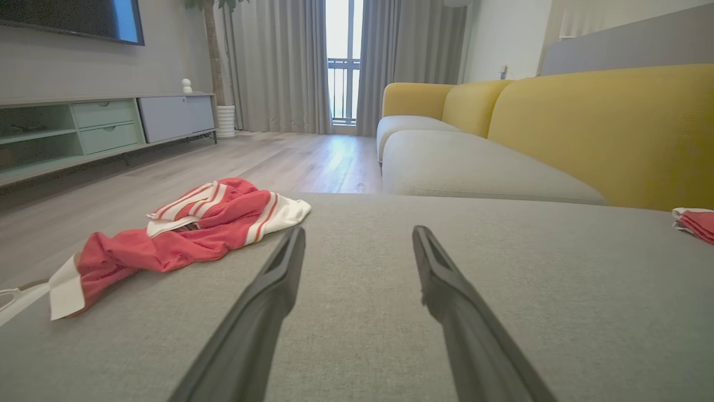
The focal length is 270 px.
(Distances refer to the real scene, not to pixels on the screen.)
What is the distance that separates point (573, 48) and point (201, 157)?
2680 millimetres

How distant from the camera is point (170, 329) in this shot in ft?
0.726

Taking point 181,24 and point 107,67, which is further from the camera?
point 181,24

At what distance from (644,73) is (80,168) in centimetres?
297.3

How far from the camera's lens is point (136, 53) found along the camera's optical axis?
2.175m

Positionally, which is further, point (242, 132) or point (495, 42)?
point (242, 132)

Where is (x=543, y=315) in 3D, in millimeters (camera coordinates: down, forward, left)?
(91, 238, -166)

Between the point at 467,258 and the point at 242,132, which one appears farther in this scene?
the point at 242,132

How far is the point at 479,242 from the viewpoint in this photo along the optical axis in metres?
0.339

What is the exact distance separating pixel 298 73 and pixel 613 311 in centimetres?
400.9

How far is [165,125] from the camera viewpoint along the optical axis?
213.3cm

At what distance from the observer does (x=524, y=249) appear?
0.327 m

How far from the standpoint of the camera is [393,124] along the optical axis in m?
1.990

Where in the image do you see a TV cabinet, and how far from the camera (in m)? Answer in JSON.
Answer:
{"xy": [83, 130], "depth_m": 1.508}

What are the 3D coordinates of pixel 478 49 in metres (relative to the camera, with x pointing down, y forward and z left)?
(-1.670, 2.738, -1.247)

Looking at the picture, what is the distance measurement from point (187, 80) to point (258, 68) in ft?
3.901

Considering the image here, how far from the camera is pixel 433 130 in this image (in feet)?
5.413

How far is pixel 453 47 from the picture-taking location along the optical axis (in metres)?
3.354
